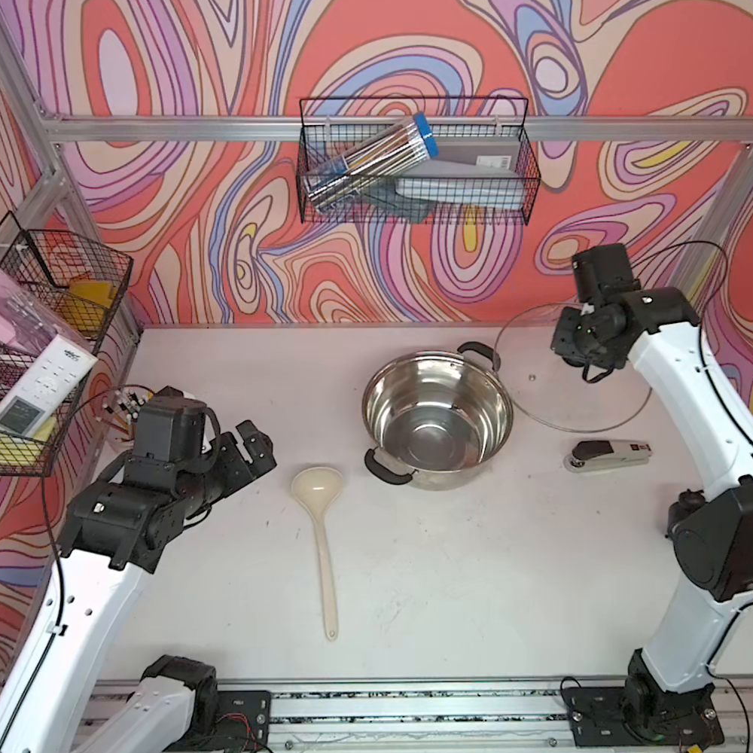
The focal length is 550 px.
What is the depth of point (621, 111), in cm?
91.4
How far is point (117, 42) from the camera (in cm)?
82.7
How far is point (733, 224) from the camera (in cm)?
102.3
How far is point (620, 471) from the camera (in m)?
0.995
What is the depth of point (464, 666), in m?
0.796
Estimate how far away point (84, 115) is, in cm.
90.2
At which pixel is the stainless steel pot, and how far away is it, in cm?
(435, 419), 106.8 cm
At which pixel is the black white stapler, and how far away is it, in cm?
(586, 455), 96.9 cm
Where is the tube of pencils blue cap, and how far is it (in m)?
(352, 176), 0.811 m
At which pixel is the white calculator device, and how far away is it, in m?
(39, 395), 0.701 m
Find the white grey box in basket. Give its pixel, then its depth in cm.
(482, 172), 89.8 cm
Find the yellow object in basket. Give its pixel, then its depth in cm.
(88, 300), 79.1 cm
